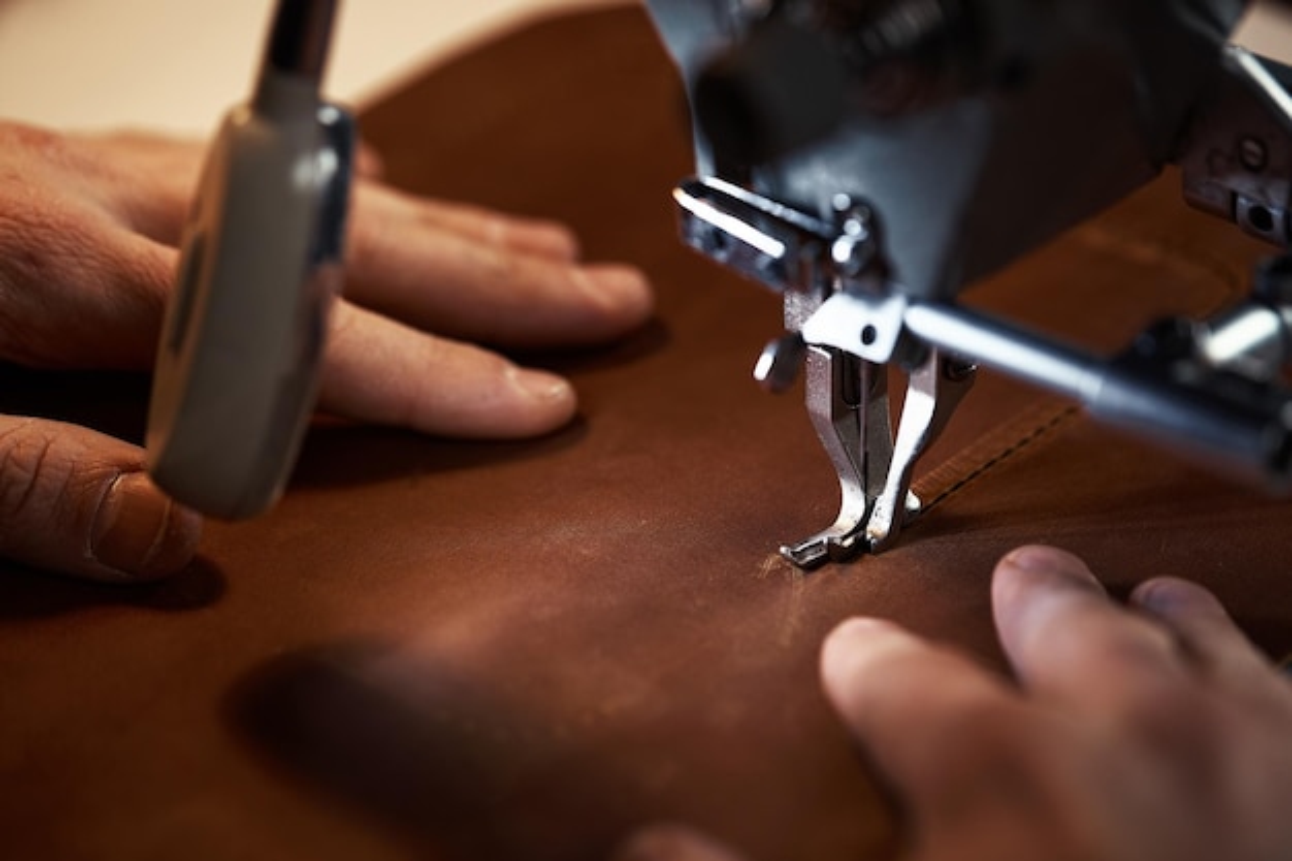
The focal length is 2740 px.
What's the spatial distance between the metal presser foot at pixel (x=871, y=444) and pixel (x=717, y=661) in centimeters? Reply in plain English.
The metal presser foot at pixel (x=871, y=444) and pixel (x=717, y=661) sit about 4.1 centimeters from each other.

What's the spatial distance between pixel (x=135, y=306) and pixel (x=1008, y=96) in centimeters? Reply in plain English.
Pixel (x=135, y=306) and pixel (x=1008, y=96) sit about 15.7 centimeters from each other.

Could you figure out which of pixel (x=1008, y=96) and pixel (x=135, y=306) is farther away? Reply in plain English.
Depth comparison of pixel (x=1008, y=96) and pixel (x=135, y=306): the farther is pixel (x=135, y=306).

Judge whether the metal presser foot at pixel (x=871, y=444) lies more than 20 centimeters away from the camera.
yep

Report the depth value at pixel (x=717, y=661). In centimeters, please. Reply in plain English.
In camera coordinates, pixel (x=717, y=661) has a depth of 38.0 centimeters.

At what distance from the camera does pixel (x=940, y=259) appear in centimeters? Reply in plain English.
Looking through the camera, pixel (x=940, y=259) is about 35.5 centimeters away.

